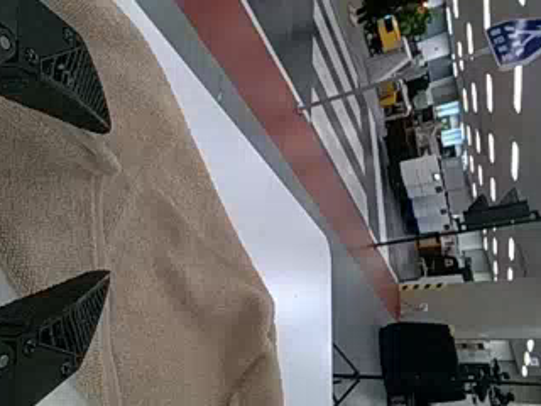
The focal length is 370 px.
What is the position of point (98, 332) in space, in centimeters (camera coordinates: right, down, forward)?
(-11.3, 8.5, 23.3)

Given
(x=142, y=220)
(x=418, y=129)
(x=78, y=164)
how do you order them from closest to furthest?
(x=78, y=164), (x=142, y=220), (x=418, y=129)

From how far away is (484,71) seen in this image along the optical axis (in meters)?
6.910

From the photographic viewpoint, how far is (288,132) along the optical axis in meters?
3.064

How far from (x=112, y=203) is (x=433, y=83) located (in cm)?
797.2

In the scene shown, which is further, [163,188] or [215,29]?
[215,29]

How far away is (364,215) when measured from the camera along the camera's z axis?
5.212m

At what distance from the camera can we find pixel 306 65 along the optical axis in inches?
156.44

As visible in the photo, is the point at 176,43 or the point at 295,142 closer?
the point at 176,43

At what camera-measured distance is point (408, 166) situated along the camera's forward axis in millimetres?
7684

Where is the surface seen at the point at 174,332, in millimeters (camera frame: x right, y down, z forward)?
(-80, 108, 300)

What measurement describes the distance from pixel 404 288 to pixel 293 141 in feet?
14.736

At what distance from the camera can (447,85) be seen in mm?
7133

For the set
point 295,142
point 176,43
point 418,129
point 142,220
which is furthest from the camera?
point 418,129

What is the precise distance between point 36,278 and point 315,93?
161.88 inches

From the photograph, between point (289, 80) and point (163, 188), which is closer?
point (163, 188)

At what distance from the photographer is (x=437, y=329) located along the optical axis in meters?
4.331

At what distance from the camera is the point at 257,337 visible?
370 mm

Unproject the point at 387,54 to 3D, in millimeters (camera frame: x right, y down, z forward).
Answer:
(2155, -2735, 6884)

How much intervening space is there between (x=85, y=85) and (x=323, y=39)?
17.702 ft

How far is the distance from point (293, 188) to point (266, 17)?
150.2 cm

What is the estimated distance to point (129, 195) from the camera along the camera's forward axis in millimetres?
281

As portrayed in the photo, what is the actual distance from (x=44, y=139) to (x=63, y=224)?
0.179 feet
